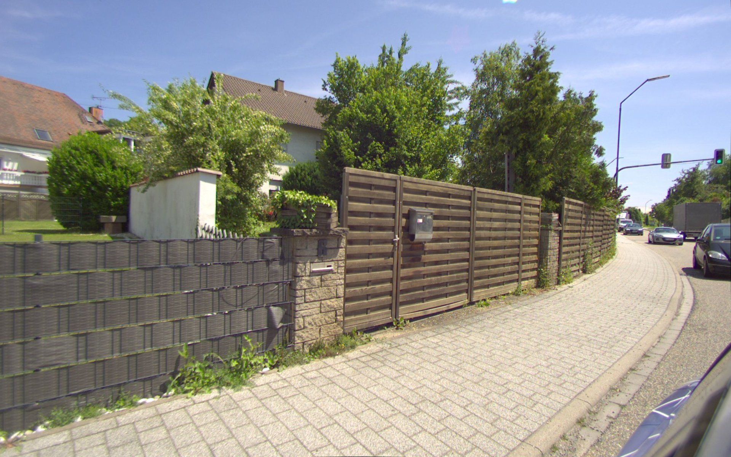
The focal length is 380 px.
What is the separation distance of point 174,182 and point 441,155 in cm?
870

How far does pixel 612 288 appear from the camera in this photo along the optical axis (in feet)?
26.4

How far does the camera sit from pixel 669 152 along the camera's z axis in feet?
89.0

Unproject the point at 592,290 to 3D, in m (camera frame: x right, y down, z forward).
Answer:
(4.76, 1.31, 7.75)

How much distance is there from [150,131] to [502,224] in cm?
786

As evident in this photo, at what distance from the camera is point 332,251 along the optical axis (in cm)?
395

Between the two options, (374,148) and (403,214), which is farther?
(374,148)

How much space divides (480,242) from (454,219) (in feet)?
2.81

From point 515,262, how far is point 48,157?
15.7 meters

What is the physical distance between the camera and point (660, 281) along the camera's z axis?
9065 millimetres

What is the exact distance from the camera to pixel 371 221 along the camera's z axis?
14.6 ft

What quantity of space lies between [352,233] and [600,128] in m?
7.33

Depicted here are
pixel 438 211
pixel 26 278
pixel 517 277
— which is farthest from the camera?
pixel 517 277

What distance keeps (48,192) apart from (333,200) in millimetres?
14234

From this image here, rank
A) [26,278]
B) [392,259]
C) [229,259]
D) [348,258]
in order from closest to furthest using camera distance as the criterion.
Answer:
[26,278]
[229,259]
[348,258]
[392,259]

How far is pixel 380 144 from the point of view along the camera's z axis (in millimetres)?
13613

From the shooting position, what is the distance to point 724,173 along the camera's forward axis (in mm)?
65350

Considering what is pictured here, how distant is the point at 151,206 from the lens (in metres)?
10.0

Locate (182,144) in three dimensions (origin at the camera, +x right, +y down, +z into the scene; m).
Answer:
(-3.77, -1.62, 8.00)

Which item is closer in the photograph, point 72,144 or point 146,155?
point 146,155

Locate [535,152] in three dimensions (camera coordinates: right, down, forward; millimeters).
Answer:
(3927, -1532, 8468)

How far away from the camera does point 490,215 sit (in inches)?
253

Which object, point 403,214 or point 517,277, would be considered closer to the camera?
point 403,214
